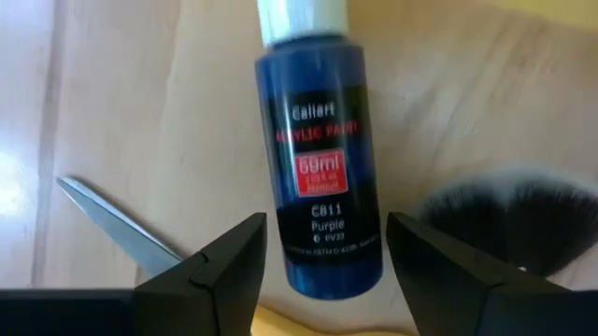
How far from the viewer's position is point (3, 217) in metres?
0.136

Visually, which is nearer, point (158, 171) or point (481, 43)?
point (481, 43)

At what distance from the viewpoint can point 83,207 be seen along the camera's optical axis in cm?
13.1

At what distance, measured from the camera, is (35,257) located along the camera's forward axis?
5.44 inches

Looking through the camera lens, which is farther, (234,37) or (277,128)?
(234,37)

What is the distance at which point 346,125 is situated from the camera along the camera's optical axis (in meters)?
0.084

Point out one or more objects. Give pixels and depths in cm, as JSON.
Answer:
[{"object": "white cap", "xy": [304, 17], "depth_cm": 8.1}, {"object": "broad brush", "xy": [509, 219], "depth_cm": 11.3}]

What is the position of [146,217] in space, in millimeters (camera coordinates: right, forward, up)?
(-66, 128, -20)

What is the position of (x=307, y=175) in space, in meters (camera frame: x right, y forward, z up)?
(0.002, 0.085, -0.001)

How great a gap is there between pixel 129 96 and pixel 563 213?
0.562 feet

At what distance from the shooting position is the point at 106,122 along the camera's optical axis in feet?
0.400

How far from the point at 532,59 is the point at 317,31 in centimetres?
7.7

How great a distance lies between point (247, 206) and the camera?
0.123m

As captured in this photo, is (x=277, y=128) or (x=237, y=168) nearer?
(x=277, y=128)

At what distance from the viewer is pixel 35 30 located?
0.118m

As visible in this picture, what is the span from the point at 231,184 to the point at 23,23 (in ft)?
0.335

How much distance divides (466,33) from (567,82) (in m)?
0.038

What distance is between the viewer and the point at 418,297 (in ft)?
0.279
